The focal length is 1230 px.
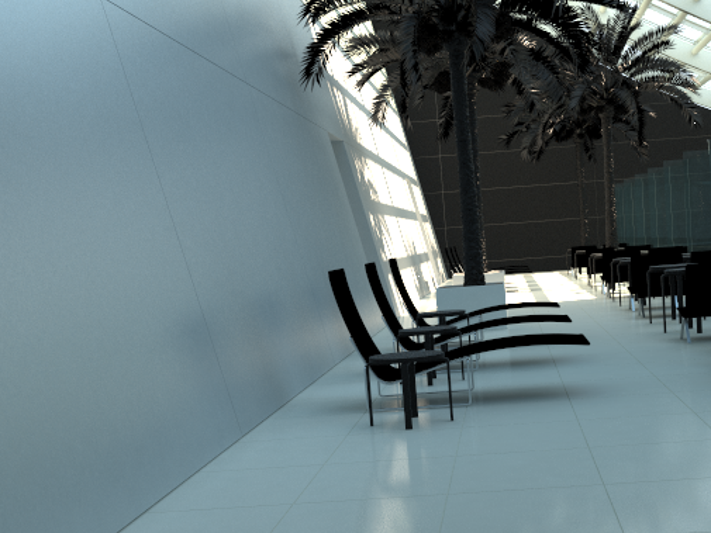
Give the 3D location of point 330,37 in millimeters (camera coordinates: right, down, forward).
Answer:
(-331, -3212, 17914)

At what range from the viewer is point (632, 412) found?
865 cm

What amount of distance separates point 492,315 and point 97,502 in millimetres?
12033

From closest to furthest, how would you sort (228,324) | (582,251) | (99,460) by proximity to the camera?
(99,460) < (228,324) < (582,251)

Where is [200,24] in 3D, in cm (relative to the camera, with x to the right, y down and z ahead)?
(-148, -233, 1245)

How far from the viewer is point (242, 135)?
12.8m

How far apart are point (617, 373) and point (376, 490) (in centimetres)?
503

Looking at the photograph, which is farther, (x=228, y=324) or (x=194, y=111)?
(x=194, y=111)

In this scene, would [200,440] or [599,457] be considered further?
[200,440]

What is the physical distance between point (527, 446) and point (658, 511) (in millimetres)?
2084

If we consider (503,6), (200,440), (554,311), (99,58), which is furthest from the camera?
(554,311)

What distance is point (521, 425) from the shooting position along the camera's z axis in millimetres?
8496

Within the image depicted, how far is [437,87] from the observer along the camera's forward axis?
78.1 feet

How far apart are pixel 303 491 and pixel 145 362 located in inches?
51.6

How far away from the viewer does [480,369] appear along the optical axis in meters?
12.4

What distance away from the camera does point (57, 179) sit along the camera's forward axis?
695cm

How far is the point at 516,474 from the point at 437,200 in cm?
3629

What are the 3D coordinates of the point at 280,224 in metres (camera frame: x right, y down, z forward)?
(-0.79, -0.43, 13.38)

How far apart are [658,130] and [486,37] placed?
2694 cm

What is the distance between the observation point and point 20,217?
6.25 metres

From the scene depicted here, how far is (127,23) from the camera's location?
31.5ft

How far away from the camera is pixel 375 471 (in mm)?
7194
